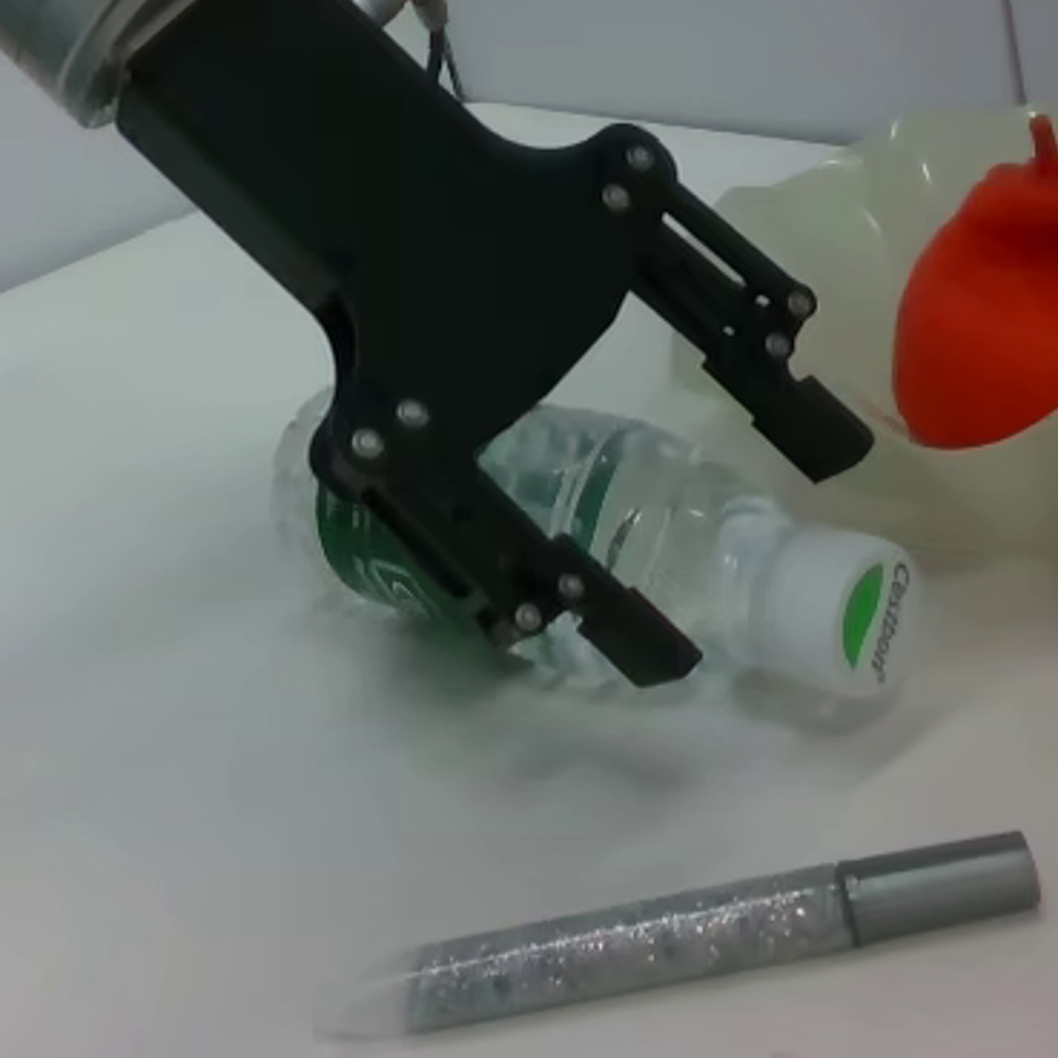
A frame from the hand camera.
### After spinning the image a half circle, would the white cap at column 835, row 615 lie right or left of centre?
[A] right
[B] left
B

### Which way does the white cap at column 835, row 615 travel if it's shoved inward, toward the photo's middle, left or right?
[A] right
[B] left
B

